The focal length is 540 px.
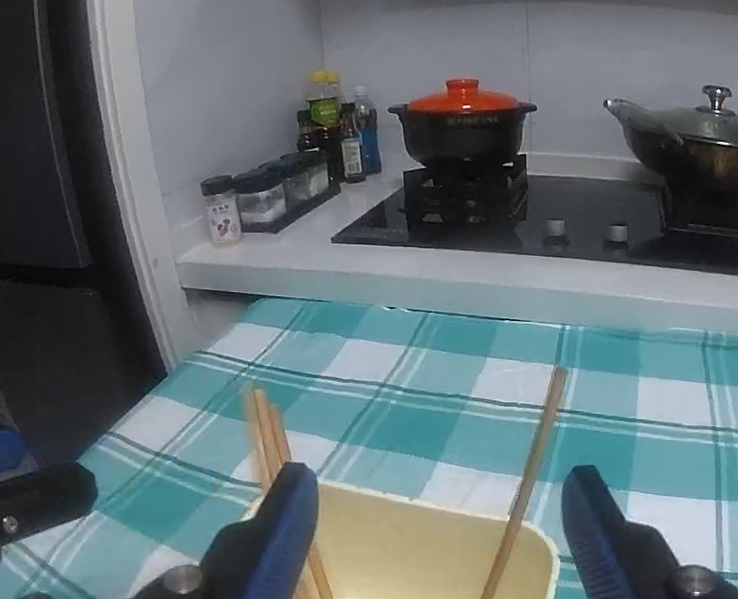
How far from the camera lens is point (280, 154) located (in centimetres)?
109.7

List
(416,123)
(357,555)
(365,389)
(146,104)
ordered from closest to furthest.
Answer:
1. (357,555)
2. (365,389)
3. (146,104)
4. (416,123)

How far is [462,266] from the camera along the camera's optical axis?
0.702 m

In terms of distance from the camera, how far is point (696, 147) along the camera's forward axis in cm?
62.2

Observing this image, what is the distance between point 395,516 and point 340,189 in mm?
926

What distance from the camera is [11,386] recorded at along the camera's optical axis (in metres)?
1.365

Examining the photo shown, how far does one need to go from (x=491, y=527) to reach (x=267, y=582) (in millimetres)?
186

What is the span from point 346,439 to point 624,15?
0.972 m

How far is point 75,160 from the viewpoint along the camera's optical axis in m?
0.772

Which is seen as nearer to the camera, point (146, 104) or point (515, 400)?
point (515, 400)

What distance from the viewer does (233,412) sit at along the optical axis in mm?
570

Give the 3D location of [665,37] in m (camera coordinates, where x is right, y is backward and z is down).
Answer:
(0.575, -0.882, -0.543)

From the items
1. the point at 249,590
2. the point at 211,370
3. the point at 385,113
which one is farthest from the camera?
the point at 385,113

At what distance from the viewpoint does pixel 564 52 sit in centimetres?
99.2

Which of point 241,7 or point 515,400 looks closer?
point 515,400

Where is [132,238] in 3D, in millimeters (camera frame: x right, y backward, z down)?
(-373, -796, -98)

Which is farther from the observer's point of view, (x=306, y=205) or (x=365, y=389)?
(x=306, y=205)

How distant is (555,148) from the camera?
109.8cm

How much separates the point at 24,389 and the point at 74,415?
0.948ft

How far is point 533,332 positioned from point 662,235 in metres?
0.295

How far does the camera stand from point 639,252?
673 mm

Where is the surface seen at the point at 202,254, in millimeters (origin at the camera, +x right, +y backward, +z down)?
(-275, -865, -75)

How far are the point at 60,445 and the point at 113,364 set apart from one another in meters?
0.612
